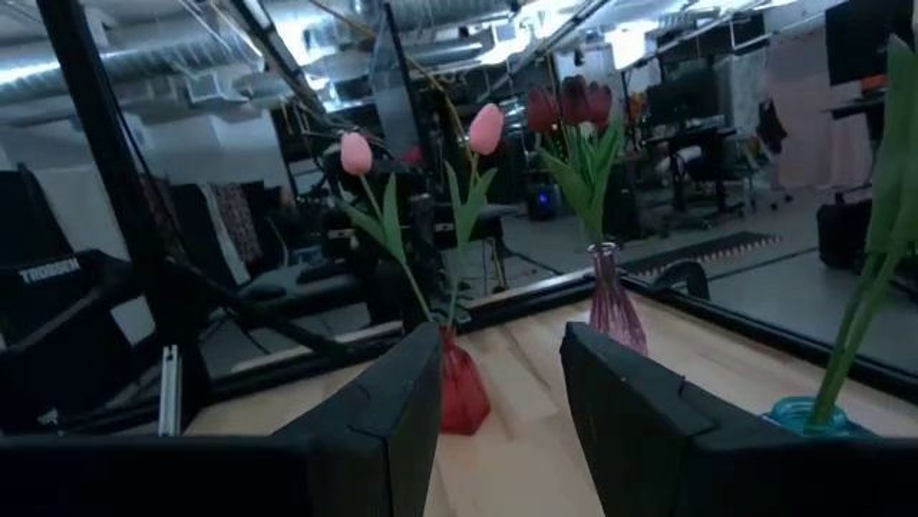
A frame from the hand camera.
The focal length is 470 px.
To center the maroon tulip at (571, 98) on the gripper's axis, what sideways and vertical motion is required? Answer in a sentence.
Jog 94 millimeters right and 45 millimeters up.
In the tool frame, what is the left/right and up/down move toward the red vase at (466, 407)? Answer in a sentence.
Shift 8 millimeters left and 261 millimeters down.
Still short of the red vase at (466, 407) after the jaws advance 240 millimeters straight ahead? (yes/no)
Yes
